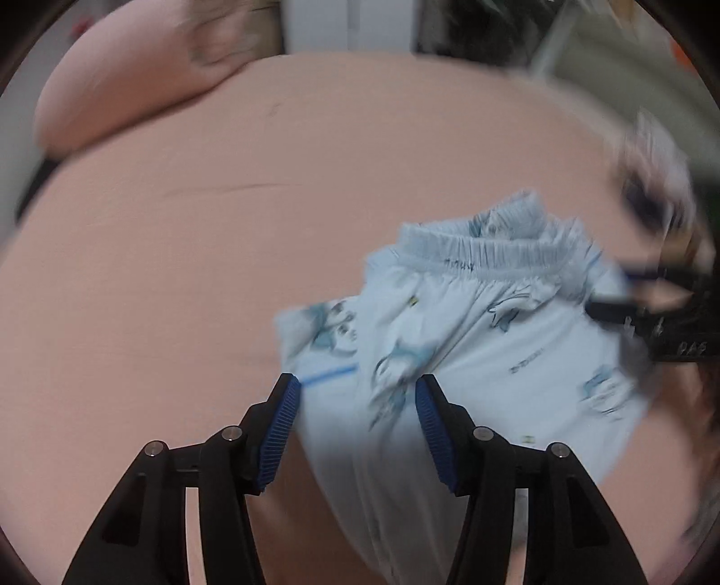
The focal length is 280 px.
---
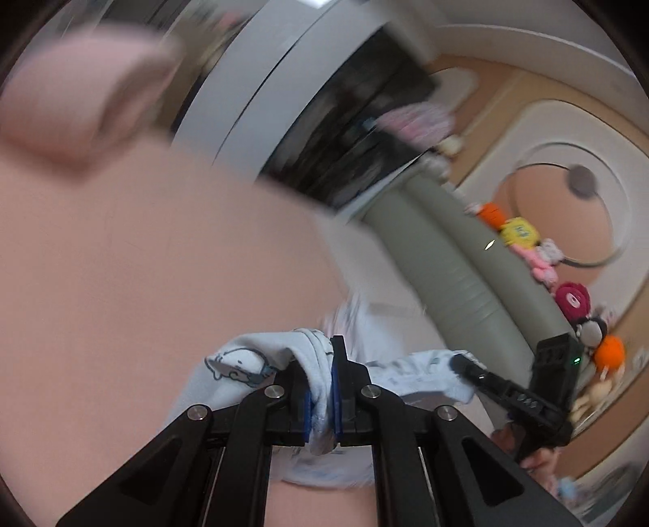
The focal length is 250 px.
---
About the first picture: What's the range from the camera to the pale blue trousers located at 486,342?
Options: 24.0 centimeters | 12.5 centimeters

12.5 centimeters

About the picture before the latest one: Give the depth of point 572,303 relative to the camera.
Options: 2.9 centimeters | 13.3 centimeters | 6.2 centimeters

13.3 centimeters

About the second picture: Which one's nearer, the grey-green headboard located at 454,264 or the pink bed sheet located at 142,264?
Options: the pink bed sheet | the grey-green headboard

the pink bed sheet

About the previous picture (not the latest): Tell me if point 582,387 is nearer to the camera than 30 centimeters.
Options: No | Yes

Yes

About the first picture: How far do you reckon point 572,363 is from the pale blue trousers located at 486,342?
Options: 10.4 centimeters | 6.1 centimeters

6.1 centimeters

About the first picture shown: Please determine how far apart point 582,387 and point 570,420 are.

2.2 centimeters

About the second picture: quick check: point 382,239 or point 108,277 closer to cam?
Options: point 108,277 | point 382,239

point 108,277

